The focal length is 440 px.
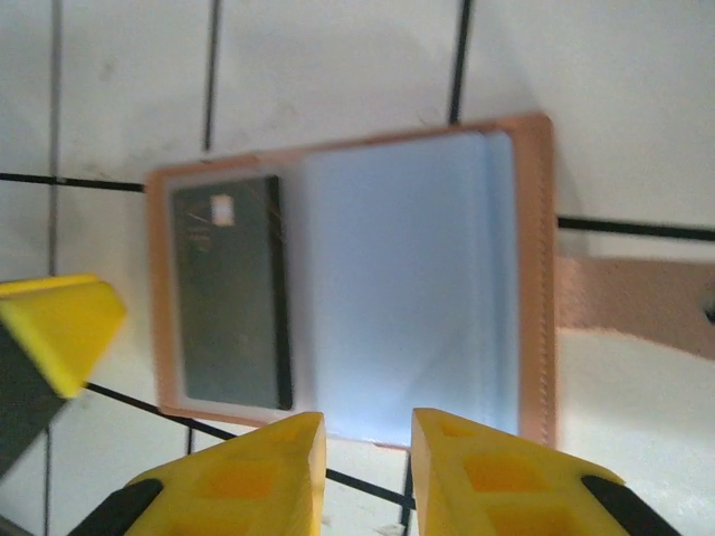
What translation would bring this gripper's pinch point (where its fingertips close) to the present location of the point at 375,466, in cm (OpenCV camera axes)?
(0.5, 3.4, 6.2)

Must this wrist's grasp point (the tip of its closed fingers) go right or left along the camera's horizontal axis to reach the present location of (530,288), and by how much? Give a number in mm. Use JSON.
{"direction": "right", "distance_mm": 47}

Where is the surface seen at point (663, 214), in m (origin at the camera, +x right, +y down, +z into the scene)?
(0.082, -0.015, 0.117)

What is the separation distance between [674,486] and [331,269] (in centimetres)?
11.6

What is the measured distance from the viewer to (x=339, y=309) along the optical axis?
0.15 m

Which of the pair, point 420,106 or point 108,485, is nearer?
point 420,106

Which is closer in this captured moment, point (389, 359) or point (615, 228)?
point (615, 228)

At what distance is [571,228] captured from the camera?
4.95 inches

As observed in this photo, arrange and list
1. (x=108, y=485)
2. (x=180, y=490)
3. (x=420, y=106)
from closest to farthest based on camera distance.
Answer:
(x=180, y=490) → (x=420, y=106) → (x=108, y=485)

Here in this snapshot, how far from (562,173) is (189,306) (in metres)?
0.14

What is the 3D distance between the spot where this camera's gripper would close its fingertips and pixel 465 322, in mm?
53

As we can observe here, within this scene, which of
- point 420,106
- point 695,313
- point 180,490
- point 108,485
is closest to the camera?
point 180,490

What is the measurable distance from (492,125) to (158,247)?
142 mm

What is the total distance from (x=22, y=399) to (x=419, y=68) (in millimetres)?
153

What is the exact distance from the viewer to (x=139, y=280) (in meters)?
0.20

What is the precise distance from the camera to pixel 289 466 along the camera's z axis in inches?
2.68

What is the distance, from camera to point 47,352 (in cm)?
12.5

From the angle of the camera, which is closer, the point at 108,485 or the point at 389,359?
the point at 389,359

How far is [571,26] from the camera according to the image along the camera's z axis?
4.83 inches

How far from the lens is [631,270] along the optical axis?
0.12 m

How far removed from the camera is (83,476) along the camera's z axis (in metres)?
0.23

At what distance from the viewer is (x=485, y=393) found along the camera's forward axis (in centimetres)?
13.1

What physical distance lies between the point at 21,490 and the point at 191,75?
249 millimetres

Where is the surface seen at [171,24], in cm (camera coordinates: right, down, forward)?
(-7.8, -10.4, 18.3)

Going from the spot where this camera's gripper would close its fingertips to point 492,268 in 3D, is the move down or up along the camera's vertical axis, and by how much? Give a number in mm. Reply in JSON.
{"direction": "up", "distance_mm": 36}

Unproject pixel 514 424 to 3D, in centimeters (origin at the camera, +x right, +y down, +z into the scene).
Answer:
(4.6, 4.4, 12.8)
